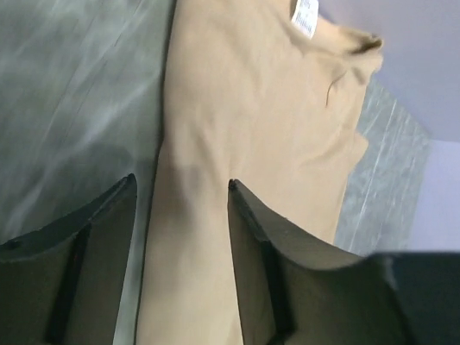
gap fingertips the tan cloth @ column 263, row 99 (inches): 3.9
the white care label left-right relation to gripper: right
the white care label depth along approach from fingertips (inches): 5.4
